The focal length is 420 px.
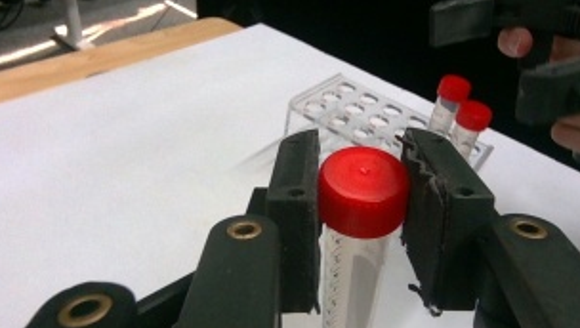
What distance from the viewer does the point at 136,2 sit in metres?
2.19

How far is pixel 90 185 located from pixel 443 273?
32.7 centimetres

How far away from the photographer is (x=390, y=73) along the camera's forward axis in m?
1.14

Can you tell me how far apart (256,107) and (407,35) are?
740 millimetres

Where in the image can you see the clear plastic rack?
[352, 109]

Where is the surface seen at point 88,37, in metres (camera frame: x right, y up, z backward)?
(-0.858, 0.545, -1.825)

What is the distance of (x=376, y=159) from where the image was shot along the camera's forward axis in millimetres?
89

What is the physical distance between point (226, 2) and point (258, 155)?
1.29 m

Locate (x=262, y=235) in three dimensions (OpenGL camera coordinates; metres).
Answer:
(-0.004, -0.012, -0.068)

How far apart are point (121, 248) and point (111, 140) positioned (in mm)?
128

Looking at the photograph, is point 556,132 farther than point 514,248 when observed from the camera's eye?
Yes

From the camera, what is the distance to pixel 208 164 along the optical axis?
378mm

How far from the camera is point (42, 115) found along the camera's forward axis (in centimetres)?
40.6

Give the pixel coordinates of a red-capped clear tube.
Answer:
(357, 237)

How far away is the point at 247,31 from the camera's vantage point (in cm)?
61.1

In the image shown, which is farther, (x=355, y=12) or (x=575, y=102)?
(x=355, y=12)

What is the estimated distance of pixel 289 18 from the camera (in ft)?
4.50

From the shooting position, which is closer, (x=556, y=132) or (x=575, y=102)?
(x=575, y=102)

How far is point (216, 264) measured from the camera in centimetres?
6.3
